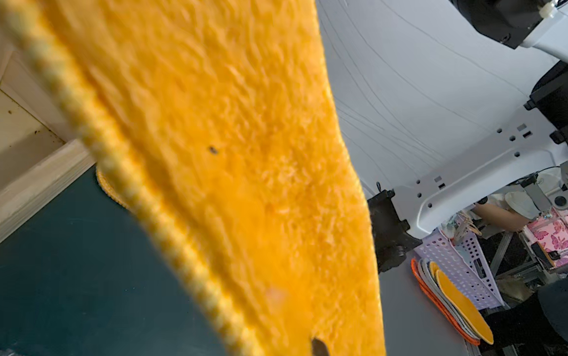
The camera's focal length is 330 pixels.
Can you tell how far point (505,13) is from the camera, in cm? Approximately 20.1 cm.
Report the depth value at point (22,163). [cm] About 28.6 cm from the camera.
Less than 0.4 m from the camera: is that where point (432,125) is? no
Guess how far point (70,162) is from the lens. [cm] Point (70,162) sits about 26.6 cm away.
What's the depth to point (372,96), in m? Roughly 0.694 m.
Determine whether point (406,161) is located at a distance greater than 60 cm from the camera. yes
